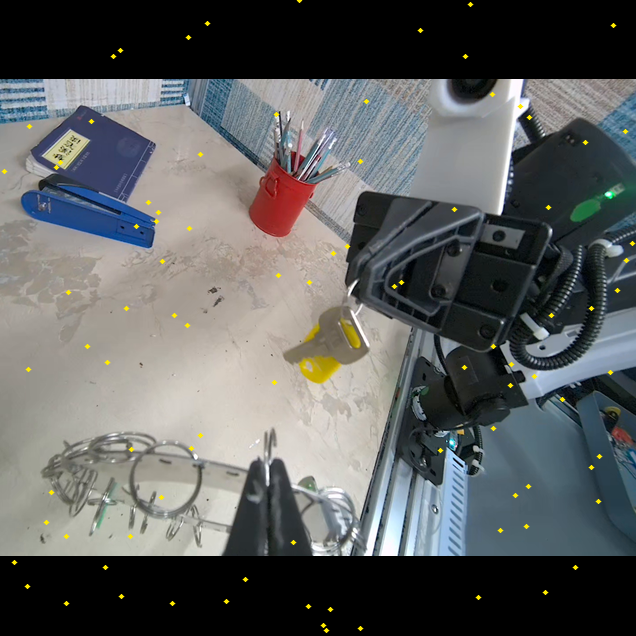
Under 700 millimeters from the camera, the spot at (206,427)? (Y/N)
Y.
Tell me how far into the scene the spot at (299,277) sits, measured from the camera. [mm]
539
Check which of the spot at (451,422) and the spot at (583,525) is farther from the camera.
spot at (583,525)
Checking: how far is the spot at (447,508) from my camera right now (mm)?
448
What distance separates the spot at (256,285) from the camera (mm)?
470
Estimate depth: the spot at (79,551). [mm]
214
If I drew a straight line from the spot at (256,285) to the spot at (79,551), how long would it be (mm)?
348
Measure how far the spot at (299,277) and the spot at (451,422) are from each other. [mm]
308
